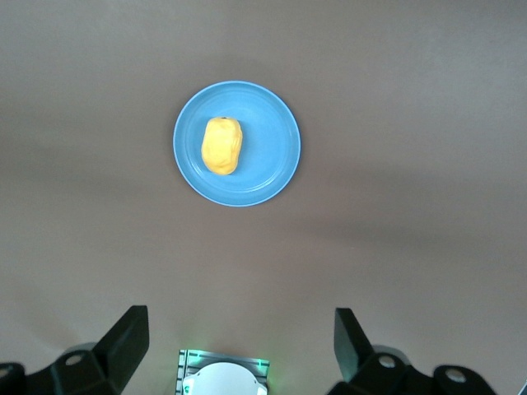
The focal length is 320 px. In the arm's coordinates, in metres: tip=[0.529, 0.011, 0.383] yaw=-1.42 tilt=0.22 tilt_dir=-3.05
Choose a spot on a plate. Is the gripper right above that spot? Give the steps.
Plate: pixel (269, 154)
Going straight down, the gripper lands at: (259, 158)
Error right in the image ≈ 0.017 m
Error up in the image ≈ 0.006 m
Image right, in the arm's axes = (cos(yaw), sin(yaw)) = (cos(-1.42), sin(-1.42)) = (0.150, -0.989)
Image up, in the arm's axes = (-sin(yaw), cos(yaw)) = (0.989, 0.150)
Move = error right × image right + error up × image up = 0.017 × (0.150, -0.989) + 0.006 × (0.989, 0.150) = (0.008, -0.016) m
Goal = tip + move = (0.529, 0.011) + (0.008, -0.016) = (0.537, -0.005) m
Length of the move = √(0.008² + (-0.016)²) = 0.018 m
Lined up (within 0.02 m)? 0.018 < 0.02, so yes
